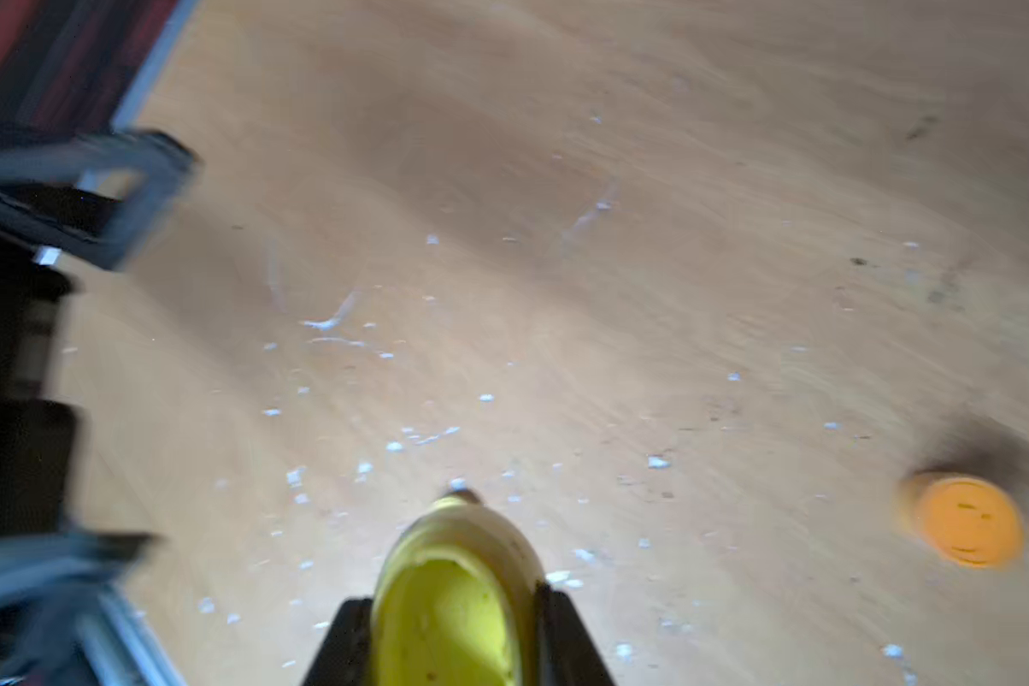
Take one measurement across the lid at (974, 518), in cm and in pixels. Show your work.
Physical size: about 3.1 cm
Edges: (946, 556), (997, 488)
Size in pixels = sqrt((997 - 946)^2 + (556 - 488)^2) = 85 px
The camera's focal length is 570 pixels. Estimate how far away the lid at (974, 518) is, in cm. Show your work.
Depth = focal length * physical size / size in pixels = 570 * 3.1 / 85 = 20.8 cm
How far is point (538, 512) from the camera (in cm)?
32.6
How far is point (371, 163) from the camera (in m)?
0.43
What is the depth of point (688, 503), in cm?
29.5
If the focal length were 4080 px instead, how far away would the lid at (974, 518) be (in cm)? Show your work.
Depth = focal length * physical size / size in pixels = 4080 * 3.1 / 85 = 148.8 cm
